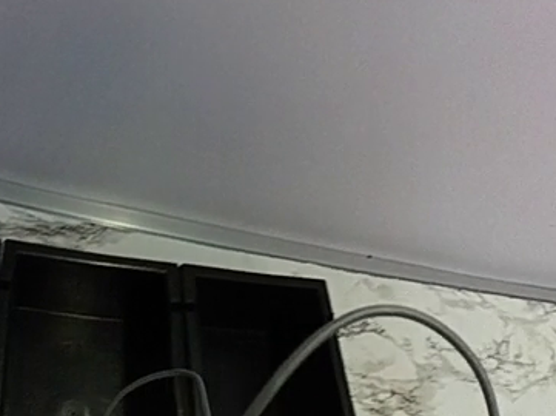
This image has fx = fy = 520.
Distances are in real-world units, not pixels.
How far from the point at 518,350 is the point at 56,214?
about 22.0 in
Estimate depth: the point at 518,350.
about 23.7 in
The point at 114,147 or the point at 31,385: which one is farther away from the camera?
the point at 114,147
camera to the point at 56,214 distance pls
about 16.5 in
